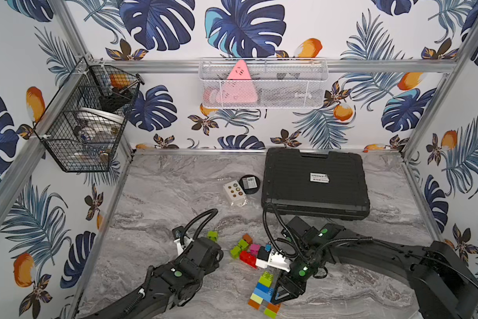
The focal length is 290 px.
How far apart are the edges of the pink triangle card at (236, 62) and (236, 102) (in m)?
0.120
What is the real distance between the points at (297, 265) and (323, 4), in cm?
72.1
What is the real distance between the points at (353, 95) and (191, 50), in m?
0.591
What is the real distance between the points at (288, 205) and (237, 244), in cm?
21.4
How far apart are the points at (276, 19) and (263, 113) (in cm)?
34.9
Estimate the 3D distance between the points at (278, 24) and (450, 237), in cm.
90.2
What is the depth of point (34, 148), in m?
0.695
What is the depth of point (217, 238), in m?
0.979
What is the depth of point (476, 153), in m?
0.883
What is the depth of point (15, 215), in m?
0.678
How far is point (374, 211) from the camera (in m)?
1.056
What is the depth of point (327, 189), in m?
1.039
